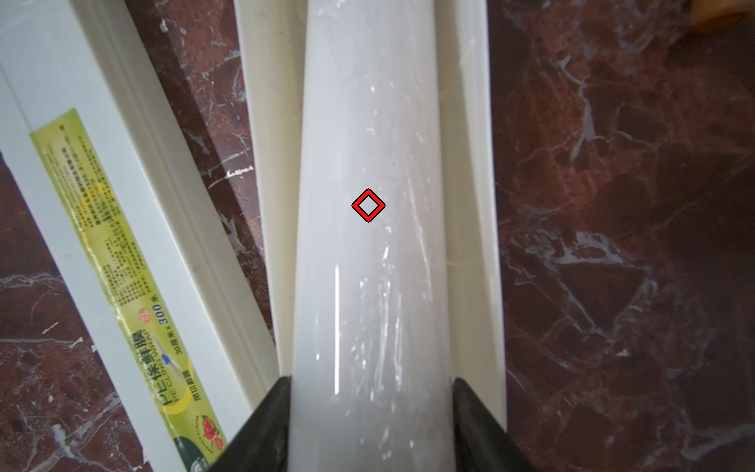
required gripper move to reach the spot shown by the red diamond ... 0.1 cm to the left, 5.9 cm up and 1.6 cm forward
